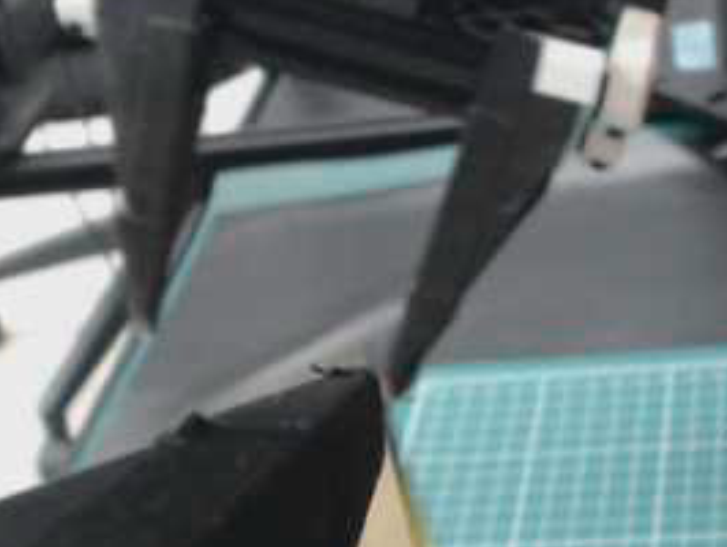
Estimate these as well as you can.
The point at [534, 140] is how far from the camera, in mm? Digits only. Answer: 381
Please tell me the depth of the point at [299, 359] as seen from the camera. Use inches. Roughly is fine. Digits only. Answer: 28
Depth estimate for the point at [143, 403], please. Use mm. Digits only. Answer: 698
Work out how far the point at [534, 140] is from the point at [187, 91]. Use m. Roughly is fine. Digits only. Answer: 0.07
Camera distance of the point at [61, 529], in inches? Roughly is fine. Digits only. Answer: 4
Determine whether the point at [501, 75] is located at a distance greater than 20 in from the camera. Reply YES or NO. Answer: NO
